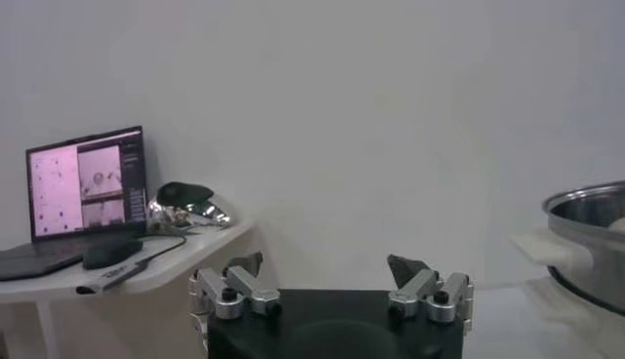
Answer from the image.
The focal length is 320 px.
<question>How far is pixel (98, 62) located from pixel (343, 19), in cm? Leave out the unit.</question>
<answer>64.2</answer>
<question>If I'm looking through this camera, how far away is pixel (185, 218), in cm? Leave out the unit.</question>
<answer>69.4</answer>
<question>What's the camera's distance to pixel (364, 222), in cm? Leave out the unit.</question>
<answer>70.1</answer>
<question>I'd like the distance from the camera to pixel (266, 231). I need it in cm. Leave out the unit.</question>
<answer>75.4</answer>
<question>What's the straight distance from pixel (185, 218) over to pixel (47, 218), in cm? Leave out the unit.</question>
<answer>45.8</answer>
<question>Which sits in front relative to the camera, pixel (343, 19) or pixel (47, 218)?</question>
<answer>pixel (343, 19)</answer>
<question>Which lies at a shorter distance from the camera: pixel (24, 264) or pixel (98, 62)?</question>
<answer>pixel (24, 264)</answer>
